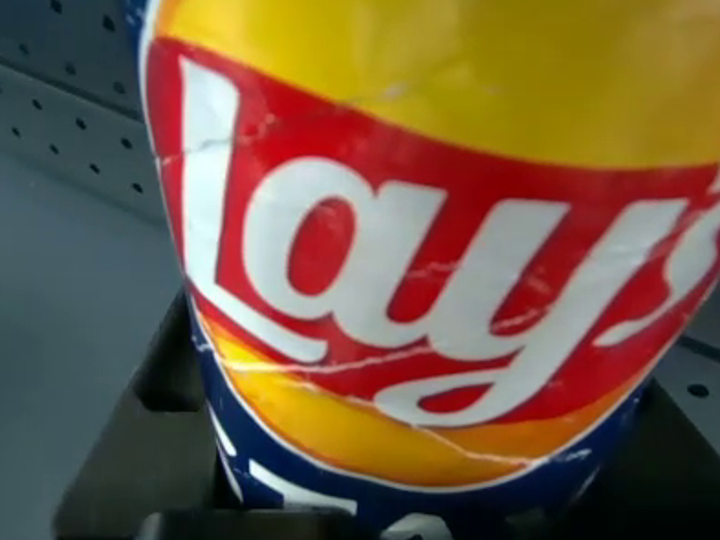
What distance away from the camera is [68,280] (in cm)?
26.7

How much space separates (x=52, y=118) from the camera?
276 millimetres

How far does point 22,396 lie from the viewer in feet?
0.747

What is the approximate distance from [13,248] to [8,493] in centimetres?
12.4

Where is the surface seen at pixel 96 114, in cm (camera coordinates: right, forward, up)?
(-11.9, 25.9, 7.0)

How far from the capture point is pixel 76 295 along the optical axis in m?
0.262

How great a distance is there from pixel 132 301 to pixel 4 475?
8.4cm

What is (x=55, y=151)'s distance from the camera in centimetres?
29.3

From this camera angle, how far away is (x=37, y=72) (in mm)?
260

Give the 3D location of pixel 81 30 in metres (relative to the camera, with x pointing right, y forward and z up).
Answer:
(-0.112, 0.229, 0.096)

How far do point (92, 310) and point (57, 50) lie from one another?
4.44 inches

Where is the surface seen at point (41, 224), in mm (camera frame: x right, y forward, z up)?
(-159, 289, 23)

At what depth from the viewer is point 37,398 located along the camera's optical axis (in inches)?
8.96

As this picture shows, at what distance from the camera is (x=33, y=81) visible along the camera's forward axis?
0.867 ft

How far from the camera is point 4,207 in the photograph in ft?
0.963
